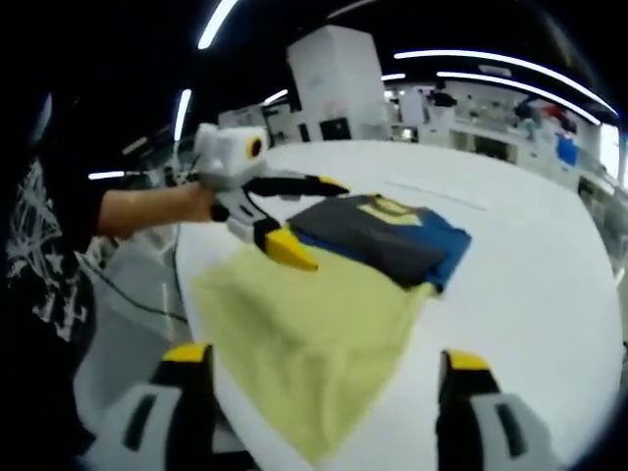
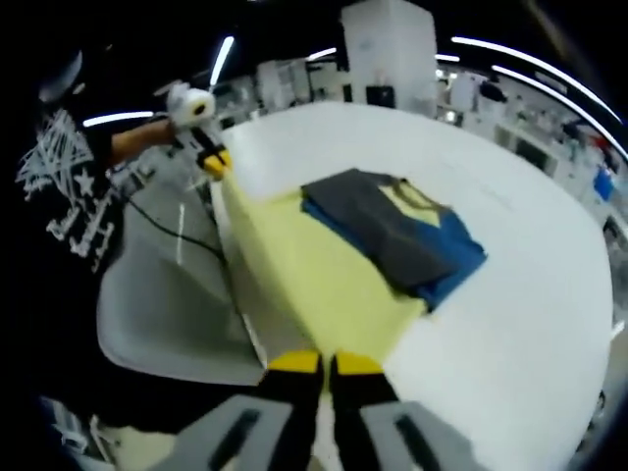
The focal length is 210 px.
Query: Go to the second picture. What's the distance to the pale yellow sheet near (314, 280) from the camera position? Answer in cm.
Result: Roughly 25.9 cm from the viewpoint.
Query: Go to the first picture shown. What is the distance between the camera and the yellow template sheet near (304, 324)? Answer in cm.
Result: I'd say 24.2 cm.
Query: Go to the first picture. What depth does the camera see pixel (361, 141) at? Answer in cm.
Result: About 117.2 cm from the camera.
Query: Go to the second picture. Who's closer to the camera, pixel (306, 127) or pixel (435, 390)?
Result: Pixel (435, 390), by the look of it.
